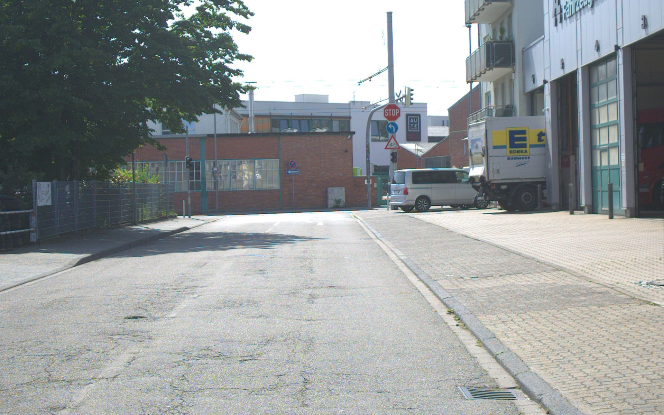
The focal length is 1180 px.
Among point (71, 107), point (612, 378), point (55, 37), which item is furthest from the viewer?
point (55, 37)

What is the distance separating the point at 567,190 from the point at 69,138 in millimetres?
19168

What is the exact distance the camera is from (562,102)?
43.6 m

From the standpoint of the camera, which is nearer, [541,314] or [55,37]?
[541,314]

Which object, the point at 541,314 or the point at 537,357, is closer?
the point at 537,357

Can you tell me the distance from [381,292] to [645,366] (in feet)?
25.3

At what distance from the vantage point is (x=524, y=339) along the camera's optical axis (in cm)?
1143

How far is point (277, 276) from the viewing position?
63.8ft

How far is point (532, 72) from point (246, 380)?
41471 millimetres

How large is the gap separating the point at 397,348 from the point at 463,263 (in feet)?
32.8

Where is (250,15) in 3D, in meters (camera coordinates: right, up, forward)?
(-2.65, 6.20, 39.39)

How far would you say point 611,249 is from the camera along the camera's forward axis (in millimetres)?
21527

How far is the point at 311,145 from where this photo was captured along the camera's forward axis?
78933mm

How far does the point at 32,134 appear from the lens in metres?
33.4

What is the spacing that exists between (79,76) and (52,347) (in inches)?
977

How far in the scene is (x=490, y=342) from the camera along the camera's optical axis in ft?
37.2

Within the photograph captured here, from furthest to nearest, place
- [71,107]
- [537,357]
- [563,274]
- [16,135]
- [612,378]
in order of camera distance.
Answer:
[16,135], [71,107], [563,274], [537,357], [612,378]

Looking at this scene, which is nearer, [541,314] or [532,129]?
[541,314]

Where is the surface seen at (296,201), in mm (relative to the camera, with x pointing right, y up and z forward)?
(-2232, 135, 78680)

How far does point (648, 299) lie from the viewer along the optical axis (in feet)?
45.0

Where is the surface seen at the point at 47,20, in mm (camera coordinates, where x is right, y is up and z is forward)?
(-7970, 5118, 33455)

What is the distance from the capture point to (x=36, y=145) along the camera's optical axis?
3310 centimetres

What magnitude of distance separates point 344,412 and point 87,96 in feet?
96.1
